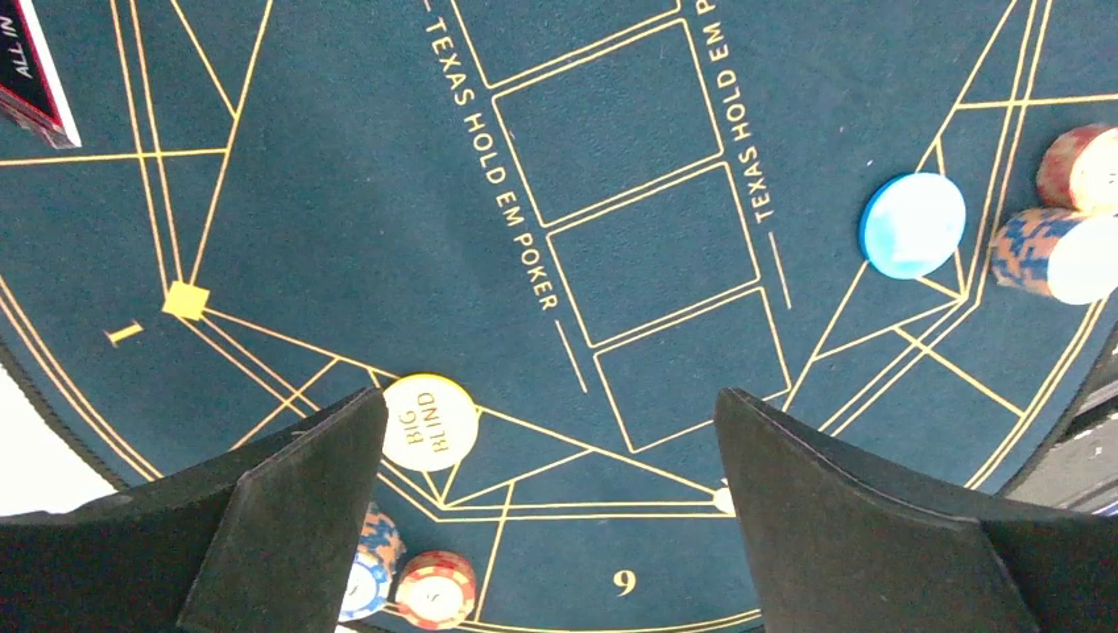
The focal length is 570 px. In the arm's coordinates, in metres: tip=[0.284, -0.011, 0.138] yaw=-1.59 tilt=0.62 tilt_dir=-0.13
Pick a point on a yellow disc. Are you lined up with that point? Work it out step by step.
Yellow disc: at (433, 409)
Where the gripper would land if lowered vertically: (534, 297)
Offset right in the picture ≈ -0.049 m
Offset up in the picture ≈ -0.054 m
Picture right, in the arm's axes = (cos(yaw), sin(yaw)) = (cos(-1.59), sin(-1.59)) = (-0.019, -1.000)
Picture up, in the arm's axes = (-sin(yaw), cos(yaw)) = (1.000, -0.019)
Move = offset right × picture right + offset up × picture up = -0.049 × (-0.019, -1.000) + (-0.054) × (1.000, -0.019) = (-0.053, 0.050) m
New position = tip + move = (0.284, -0.011) + (-0.053, 0.050) = (0.231, 0.039) m
Distance to move = √((-0.053)² + 0.050²) = 0.073 m
Lined up (within 0.02 m)? 0.073 ≥ 0.02, so no
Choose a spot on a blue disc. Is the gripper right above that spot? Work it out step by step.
Blue disc: at (914, 218)
Where the gripper would land if lowered vertically: (534, 297)
Offset right in the picture ≈ 0.180 m
Offset up in the picture ≈ 0.037 m
Picture right, in the arm's axes = (cos(yaw), sin(yaw)) = (cos(-1.59), sin(-1.59)) = (-0.019, -1.000)
Picture up, in the arm's axes = (-sin(yaw), cos(yaw)) = (1.000, -0.019)
Move = offset right × picture right + offset up × picture up = 0.180 × (-0.019, -1.000) + 0.037 × (1.000, -0.019) = (0.034, -0.181) m
New position = tip + move = (0.284, -0.011) + (0.034, -0.181) = (0.318, -0.192) m
Distance to move = √(0.034² + (-0.181)²) = 0.184 m
Lined up (within 0.02 m)? 0.184 ≥ 0.02, so no
